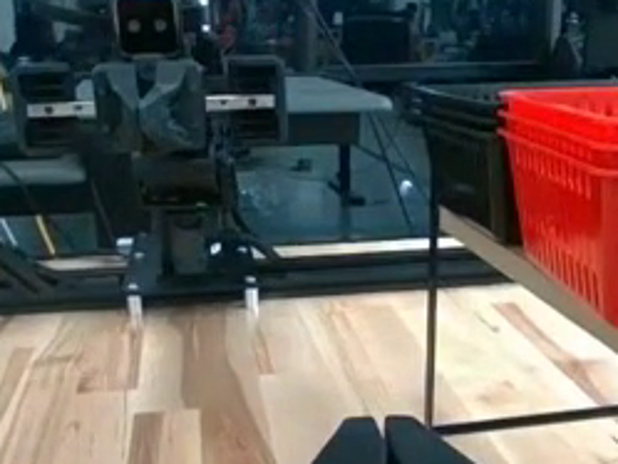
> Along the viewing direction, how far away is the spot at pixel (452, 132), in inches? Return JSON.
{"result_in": 15.8}
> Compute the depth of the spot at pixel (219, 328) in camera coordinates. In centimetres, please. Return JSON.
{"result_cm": 68.3}
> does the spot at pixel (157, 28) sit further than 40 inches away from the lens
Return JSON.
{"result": false}
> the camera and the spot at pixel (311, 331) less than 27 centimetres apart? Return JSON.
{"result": false}
